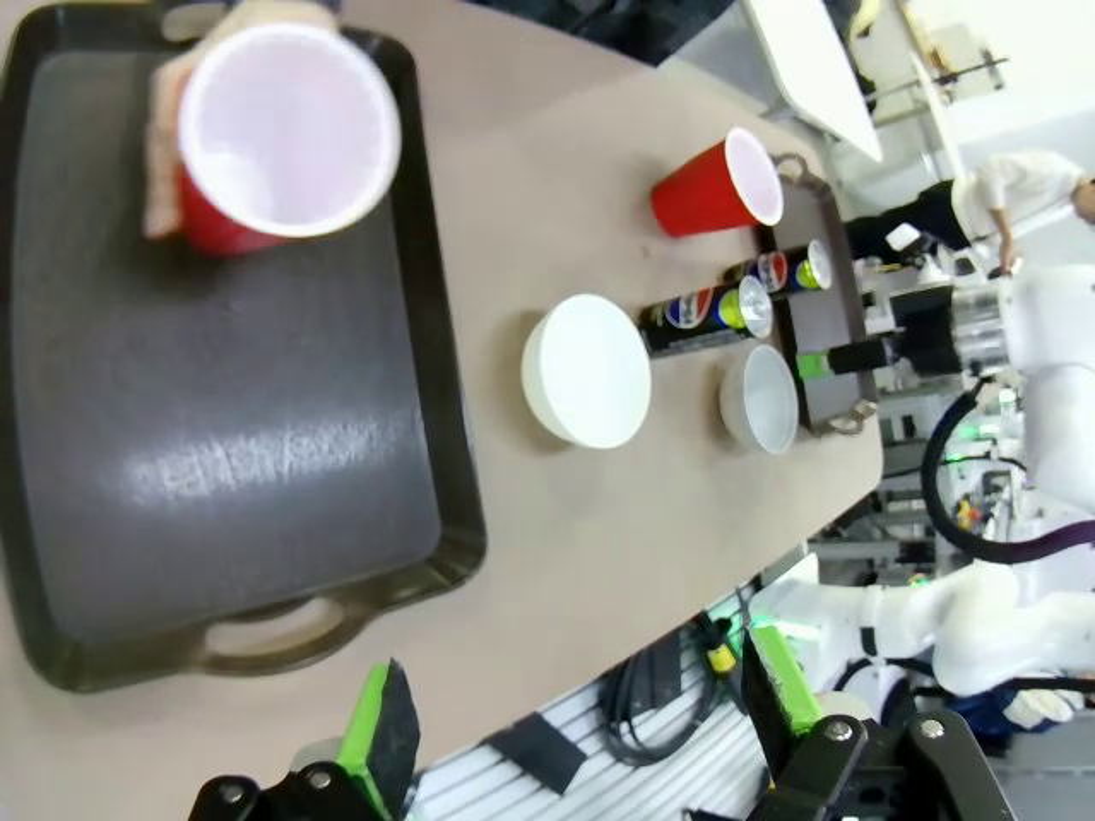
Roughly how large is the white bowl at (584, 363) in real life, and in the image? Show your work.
Physical span: about 11.0 cm
Edge pixels: (586, 295), (586, 445)
Span in pixels = 445 - 295 = 150 px
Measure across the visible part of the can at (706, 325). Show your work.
Physical span: about 4.9 cm
Edge pixels: (700, 291), (710, 347)
Span in pixels = sqrt((710 - 700)^2 + (347 - 291)^2) = 57 px
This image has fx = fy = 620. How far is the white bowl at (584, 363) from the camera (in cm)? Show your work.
Depth = focal length * physical span / span in pixels = 620 * 11.0 / 150 = 45.5 cm
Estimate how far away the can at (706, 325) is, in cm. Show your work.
Depth = focal length * physical span / span in pixels = 620 * 4.9 / 57 = 53.3 cm
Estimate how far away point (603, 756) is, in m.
0.667
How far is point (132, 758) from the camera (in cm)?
24.7
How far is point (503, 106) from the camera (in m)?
0.481
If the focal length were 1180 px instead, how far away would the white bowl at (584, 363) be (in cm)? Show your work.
Depth = focal length * physical span / span in pixels = 1180 * 11.0 / 150 = 86.5 cm
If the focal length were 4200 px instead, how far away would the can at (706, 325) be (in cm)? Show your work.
Depth = focal length * physical span / span in pixels = 4200 * 4.9 / 57 = 361.1 cm
